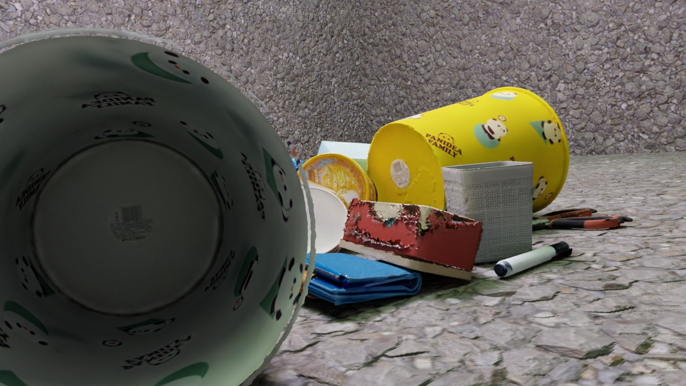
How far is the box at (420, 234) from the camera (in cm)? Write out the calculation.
Endpoints: (346, 219), (477, 252)
Physical size: about 15.5 cm
Size in pixels = sqrt((477 - 346)^2 + (252 - 219)^2) = 135 px
Focal length: about 490 px
Depth = focal length * physical size / size in pixels = 490 * 15.5 / 135 = 56.3 cm
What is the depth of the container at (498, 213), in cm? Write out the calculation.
Endpoints: (485, 162), (485, 263)
Physical size: about 12.4 cm
Size in pixels = 263 - 162 = 101 px
Depth = focal length * physical size / size in pixels = 490 * 12.4 / 101 = 60.2 cm
